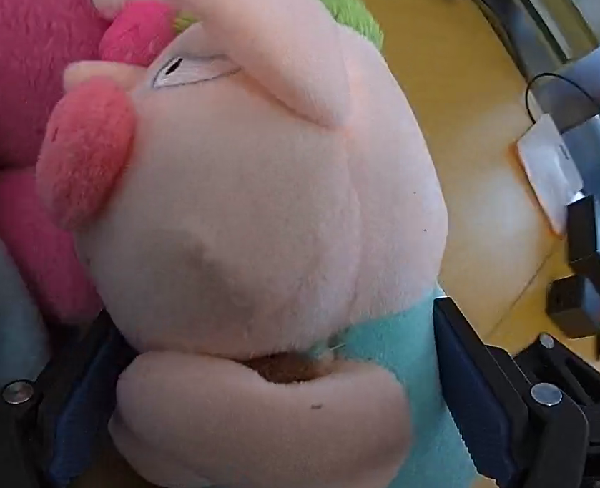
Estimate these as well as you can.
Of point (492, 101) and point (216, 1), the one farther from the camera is point (492, 101).
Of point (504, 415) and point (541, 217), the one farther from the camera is point (541, 217).
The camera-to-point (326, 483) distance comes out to 7.9 centimetres.
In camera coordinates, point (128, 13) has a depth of 8.8 centimetres.
